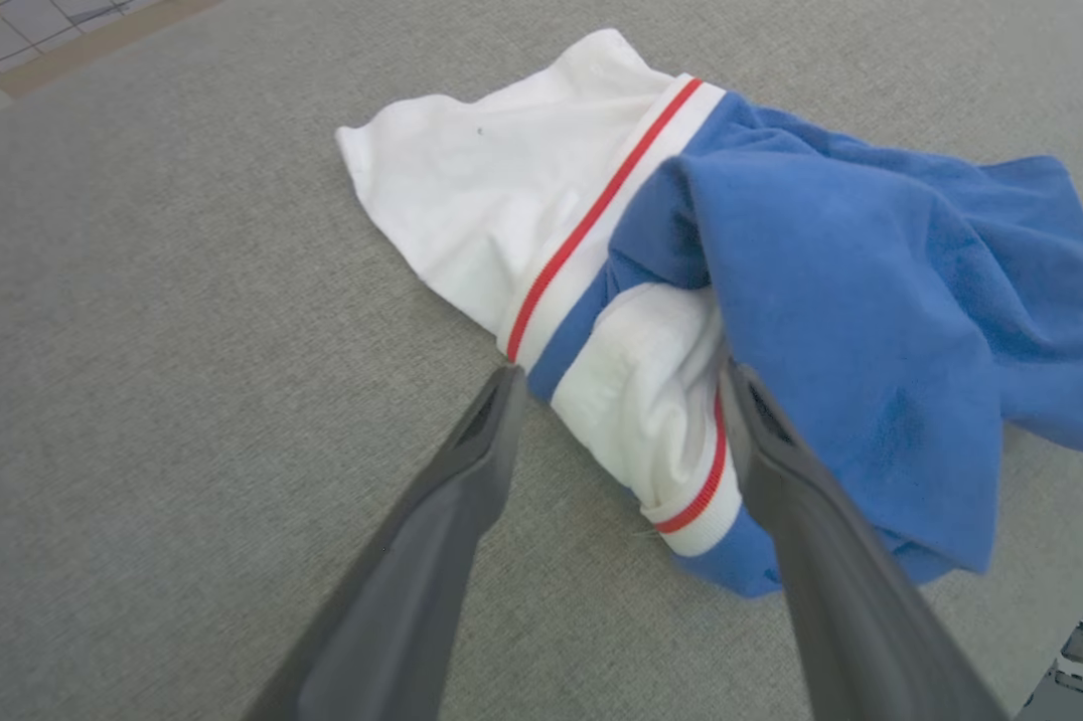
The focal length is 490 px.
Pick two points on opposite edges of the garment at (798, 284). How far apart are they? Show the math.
Physical size ~ 23.1 cm
Edge pixels: (577, 42), (996, 502)
Size in pixels = sqrt((996 - 577)**2 + (502 - 42)**2) = 622 px
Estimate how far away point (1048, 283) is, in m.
0.193
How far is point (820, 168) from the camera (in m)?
0.142
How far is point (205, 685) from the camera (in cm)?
13.9
